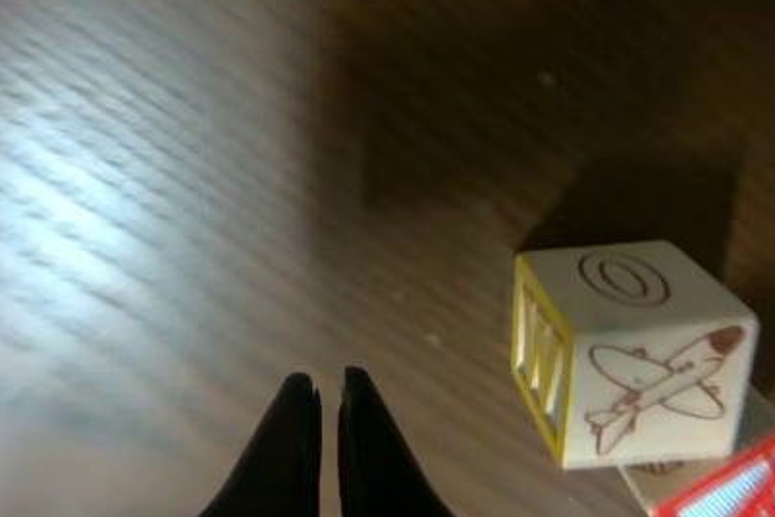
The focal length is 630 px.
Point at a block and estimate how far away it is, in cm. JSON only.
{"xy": [637, 334], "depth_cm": 10.0}
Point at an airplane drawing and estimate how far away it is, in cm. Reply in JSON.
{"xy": [662, 382], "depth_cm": 10.3}
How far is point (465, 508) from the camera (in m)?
0.153
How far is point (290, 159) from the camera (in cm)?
12.0
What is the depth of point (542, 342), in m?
0.114
